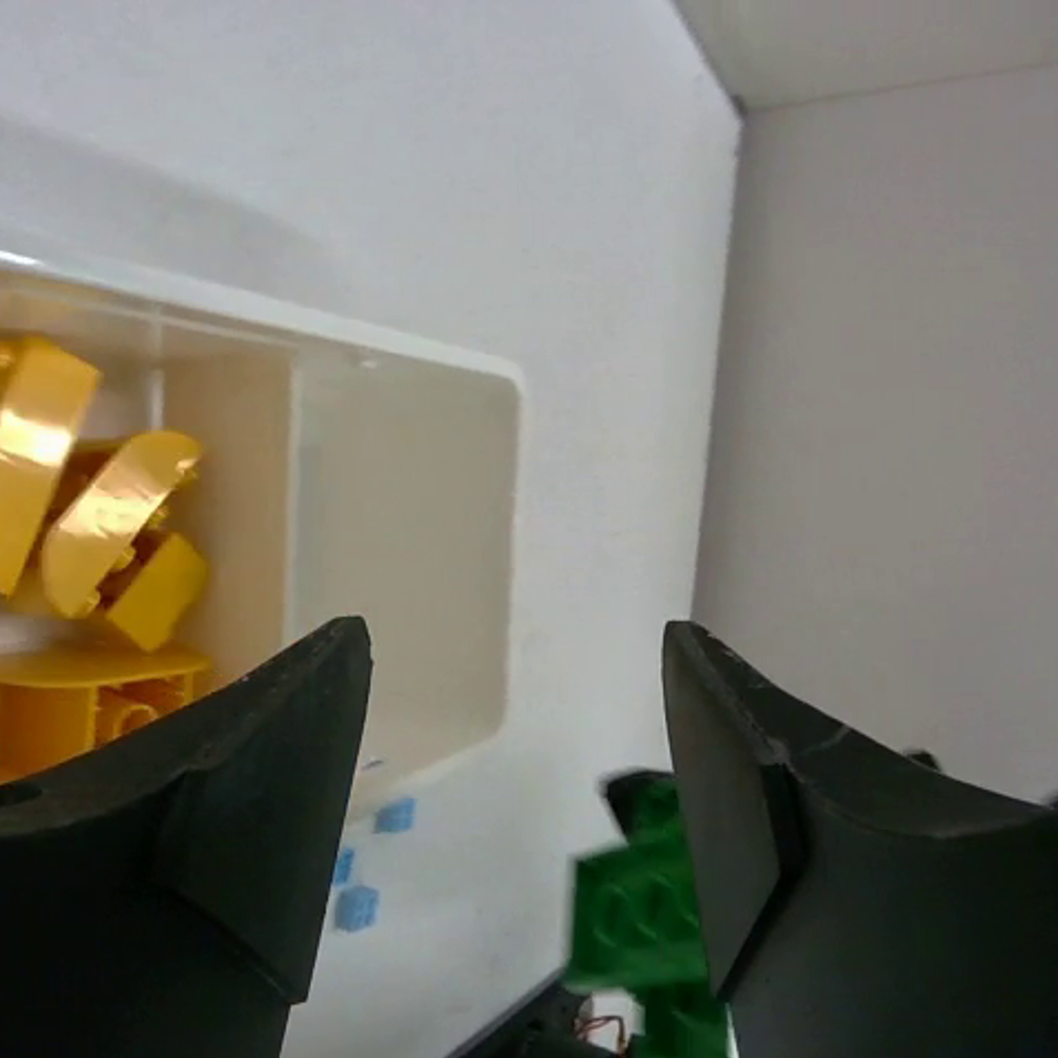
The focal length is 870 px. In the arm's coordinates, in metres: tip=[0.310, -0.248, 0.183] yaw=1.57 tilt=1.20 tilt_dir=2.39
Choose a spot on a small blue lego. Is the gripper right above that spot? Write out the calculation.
Small blue lego: pixel (358, 903)
Going straight down, the gripper lands at: (39, 571)
Gap right in the image ~ 0.147 m
Gap up in the image ~ -0.179 m
Image right, in the arm's axes = (cos(yaw), sin(yaw)) = (cos(1.57), sin(1.57)) = (0.001, 1.000)
Image up, in the arm's axes = (-sin(yaw), cos(yaw)) = (-1.000, 0.001)
Move = gap right * image right + gap up * image up = 0.147 * (0.001, 1.000) + (-0.179) * (-1.000, 0.001) = (0.179, 0.147) m
Goal = tip + move = (0.310, -0.248) + (0.179, 0.147) = (0.489, -0.101) m
Distance to move = sqrt(0.179**2 + 0.147**2) = 0.232 m
Lined up (within 0.02 m)? 0.232 >= 0.02, so no
